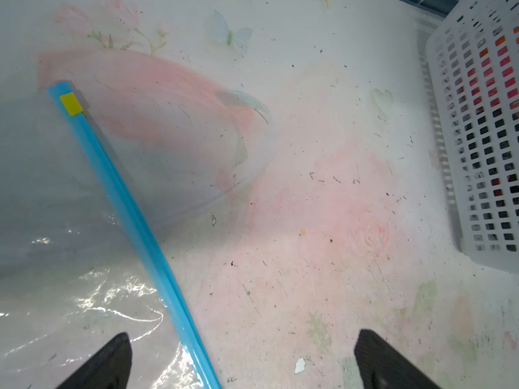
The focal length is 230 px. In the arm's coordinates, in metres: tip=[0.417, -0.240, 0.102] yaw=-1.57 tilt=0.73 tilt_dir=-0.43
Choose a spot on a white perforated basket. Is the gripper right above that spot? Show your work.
White perforated basket: pixel (505, 46)
Where the gripper would land: (199, 301)
Error right in the picture ~ 0.281 m
Error up in the picture ~ 0.225 m
Picture right, in the arm's axes = (cos(yaw), sin(yaw)) = (cos(-1.57), sin(-1.57)) = (0.001, -1.000)
Picture up, in the arm's axes = (-sin(yaw), cos(yaw)) = (1.000, 0.001)
Move = error right * picture right + error up * picture up = 0.281 * (0.001, -1.000) + 0.225 * (1.000, 0.001) = (0.225, -0.281) m
Goal = tip + move = (0.417, -0.240) + (0.225, -0.281) = (0.642, -0.521) m
Length of the move = sqrt(0.225**2 + (-0.281)**2) = 0.360 m
Lined up (within 0.02 m)? 0.360 >= 0.02, so no
